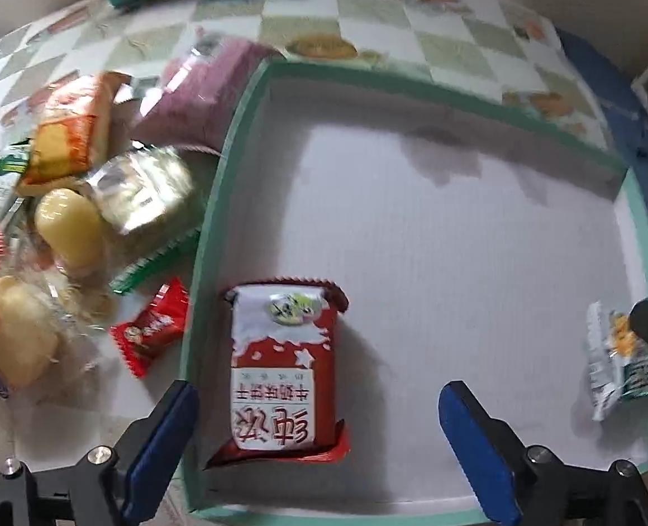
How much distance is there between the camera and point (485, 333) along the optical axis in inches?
6.36

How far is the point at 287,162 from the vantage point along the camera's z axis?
0.183 metres

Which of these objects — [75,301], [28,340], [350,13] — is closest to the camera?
[28,340]

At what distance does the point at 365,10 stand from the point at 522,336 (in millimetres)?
298

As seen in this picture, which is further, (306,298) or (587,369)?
(587,369)

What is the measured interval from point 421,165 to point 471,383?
0.124 m

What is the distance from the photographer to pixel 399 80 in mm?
183

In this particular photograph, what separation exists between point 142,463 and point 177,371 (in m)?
0.085

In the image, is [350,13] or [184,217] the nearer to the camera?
[184,217]

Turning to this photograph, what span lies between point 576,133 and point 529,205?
132mm

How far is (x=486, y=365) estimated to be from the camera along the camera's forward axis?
0.156m

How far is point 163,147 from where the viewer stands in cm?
16.0

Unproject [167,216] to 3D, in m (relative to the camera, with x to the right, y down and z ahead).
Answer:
(-0.070, -0.022, 0.143)

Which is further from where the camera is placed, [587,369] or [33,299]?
[587,369]

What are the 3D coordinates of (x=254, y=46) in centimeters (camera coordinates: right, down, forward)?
(-4.1, -13.4, 17.7)

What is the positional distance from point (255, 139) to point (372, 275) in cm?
9.5

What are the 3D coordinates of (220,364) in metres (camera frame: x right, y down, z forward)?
(-0.041, 0.040, 0.129)

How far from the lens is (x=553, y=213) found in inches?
7.65

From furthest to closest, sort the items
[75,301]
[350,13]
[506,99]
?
[350,13] → [506,99] → [75,301]

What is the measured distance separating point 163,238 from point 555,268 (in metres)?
0.221

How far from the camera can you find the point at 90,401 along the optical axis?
132 millimetres

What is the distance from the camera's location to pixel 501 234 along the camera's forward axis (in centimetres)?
18.3

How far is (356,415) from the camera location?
143 mm
